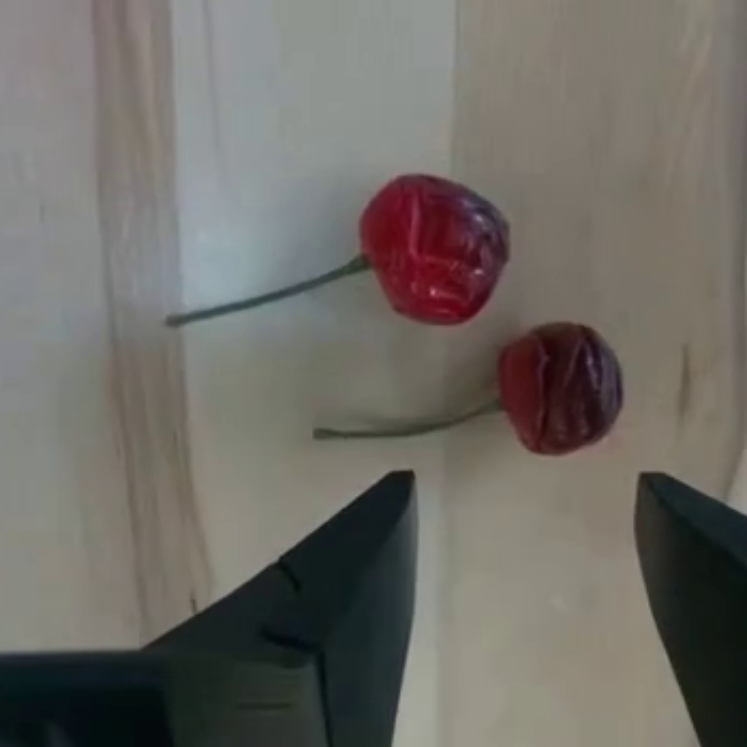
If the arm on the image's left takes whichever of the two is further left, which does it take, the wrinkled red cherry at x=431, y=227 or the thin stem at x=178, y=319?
the thin stem
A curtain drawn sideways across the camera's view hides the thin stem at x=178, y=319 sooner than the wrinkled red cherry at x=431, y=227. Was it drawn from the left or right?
left
